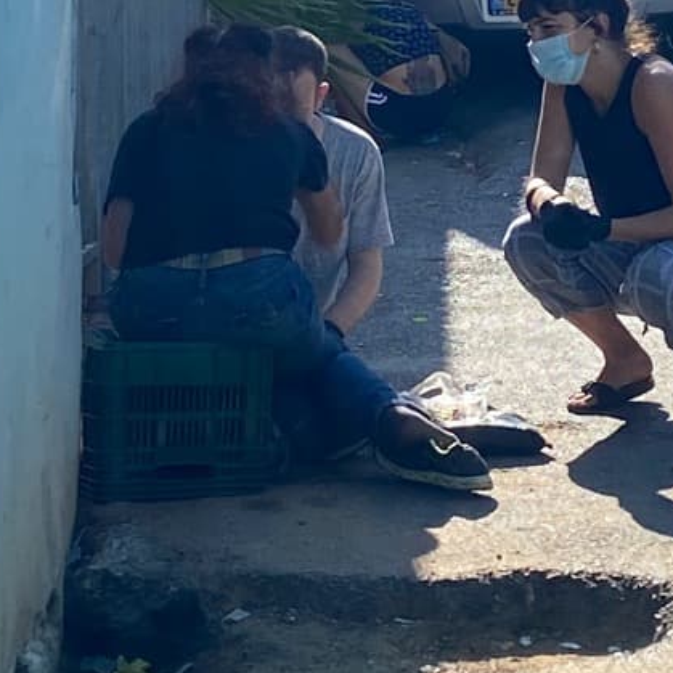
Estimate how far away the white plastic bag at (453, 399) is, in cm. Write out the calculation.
Opposite edges: (425, 377), (482, 422)
Real size ≈ 18.9 cm
Size in the image = √((482 − 425)² + (422 − 377)²) = 73 px
Focal length ≈ 1970 px
Distance from the camera = focal length × real size / size in the image = 1970 × 18.9 / 73 = 510.0 cm
